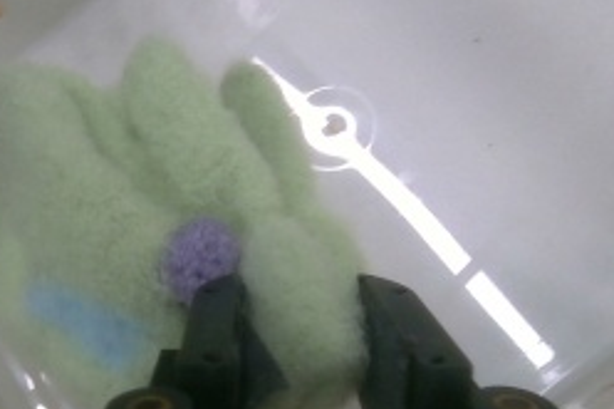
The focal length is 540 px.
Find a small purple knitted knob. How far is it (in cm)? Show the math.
Location: (201, 259)
Opposite edges: (164, 280), (232, 231)
Span in pixels = sqrt((232 - 164)**2 + (280 - 231)**2) = 84 px
Physical span ~ 1.4 cm
Distance from the camera = focal length * physical span / span in pixels = 540 * 1.4 / 84 = 9.0 cm
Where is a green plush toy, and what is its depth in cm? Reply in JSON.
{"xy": [147, 159], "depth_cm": 9.7}
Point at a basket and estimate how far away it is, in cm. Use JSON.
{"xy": [558, 197], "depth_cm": 14.7}
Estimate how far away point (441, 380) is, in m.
0.070
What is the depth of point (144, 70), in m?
0.099
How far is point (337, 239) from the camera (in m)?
0.102
